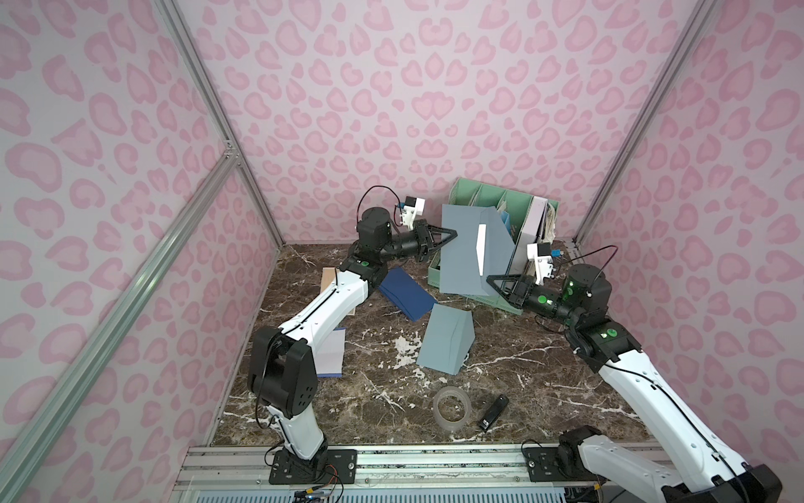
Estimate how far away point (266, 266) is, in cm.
119.7
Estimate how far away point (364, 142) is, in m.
0.974
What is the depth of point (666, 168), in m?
0.851
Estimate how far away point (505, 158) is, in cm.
101.7
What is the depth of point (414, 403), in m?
0.847
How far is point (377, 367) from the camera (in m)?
0.910
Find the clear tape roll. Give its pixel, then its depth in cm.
(455, 390), 82.7 cm
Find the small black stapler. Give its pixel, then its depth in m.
(493, 414), 0.796 m
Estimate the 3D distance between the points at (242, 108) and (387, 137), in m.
0.414
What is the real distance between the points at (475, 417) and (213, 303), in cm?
79.4
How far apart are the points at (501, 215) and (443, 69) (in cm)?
42.8
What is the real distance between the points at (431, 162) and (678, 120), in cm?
66.8
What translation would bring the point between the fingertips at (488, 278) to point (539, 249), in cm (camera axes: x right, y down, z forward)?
9.4, -6.1, -4.7
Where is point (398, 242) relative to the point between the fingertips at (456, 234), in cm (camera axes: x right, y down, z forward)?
-13.2, 2.2, -5.0
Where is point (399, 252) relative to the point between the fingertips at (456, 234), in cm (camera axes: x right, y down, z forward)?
-13.0, 4.4, -4.6
